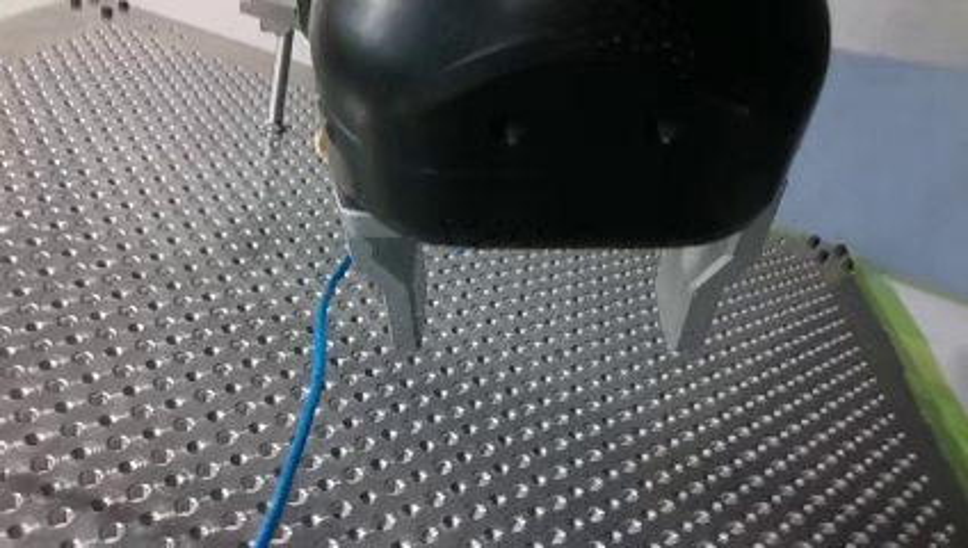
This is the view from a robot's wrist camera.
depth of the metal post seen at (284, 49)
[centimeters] 53.9 centimetres.
